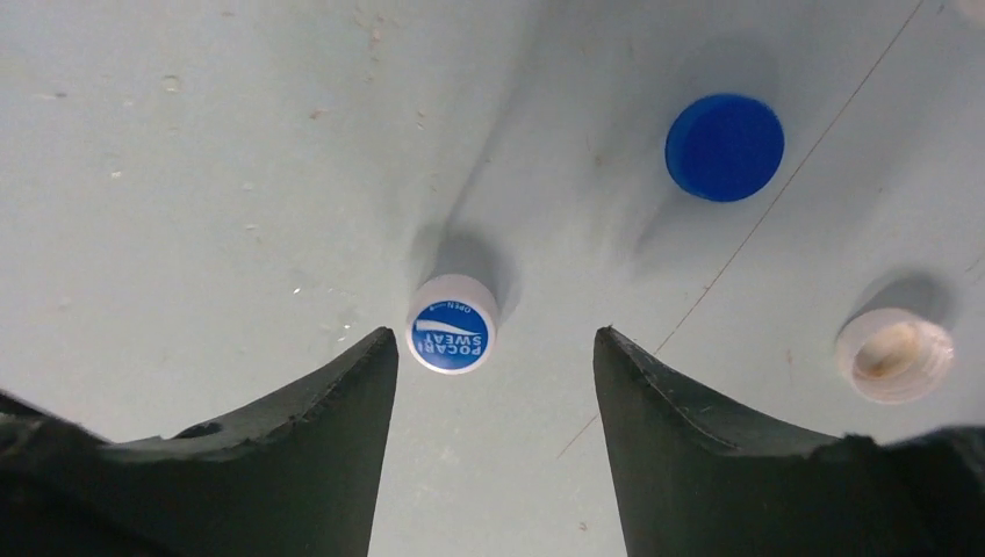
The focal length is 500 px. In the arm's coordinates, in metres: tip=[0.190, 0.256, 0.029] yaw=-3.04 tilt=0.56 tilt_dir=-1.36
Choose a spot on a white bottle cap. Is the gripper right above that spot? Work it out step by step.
White bottle cap: pixel (453, 316)
Going straight down, the gripper lands at: (496, 325)
Error right in the picture ≈ -0.013 m
Error up in the picture ≈ 0.004 m
Picture right, in the arm's axes = (cos(yaw), sin(yaw)) = (cos(-3.04), sin(-3.04)) = (-0.995, -0.101)
Picture up, in the arm's axes = (-sin(yaw), cos(yaw)) = (0.101, -0.995)
Move = error right · picture right + error up · picture up = -0.013 · (-0.995, -0.101) + 0.004 · (0.101, -0.995) = (0.013, -0.003) m
Goal = tip + move = (0.190, 0.256) + (0.013, -0.003) = (0.203, 0.253) m
Distance to move = √(0.013² + (-0.003)²) = 0.013 m
Lined up (within 0.02 m)? 0.013 < 0.02, so yes
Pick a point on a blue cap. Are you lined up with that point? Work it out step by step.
Blue cap: pixel (723, 151)
Going straight down, the gripper lands at: (496, 325)
Error right in the picture ≈ 0.065 m
Error up in the picture ≈ 0.054 m
Picture right, in the arm's axes = (cos(yaw), sin(yaw)) = (cos(-3.04), sin(-3.04)) = (-0.995, -0.101)
Picture up, in the arm's axes = (-sin(yaw), cos(yaw)) = (0.101, -0.995)
Move = error right · picture right + error up · picture up = 0.065 · (-0.995, -0.101) + 0.054 · (0.101, -0.995) = (-0.059, -0.060) m
Goal = tip + move = (0.190, 0.256) + (-0.059, -0.060) = (0.131, 0.196) m
Distance to move = √((-0.059)² + (-0.060)²) = 0.084 m
Lined up (within 0.02 m)? 0.084 ≥ 0.02, so no
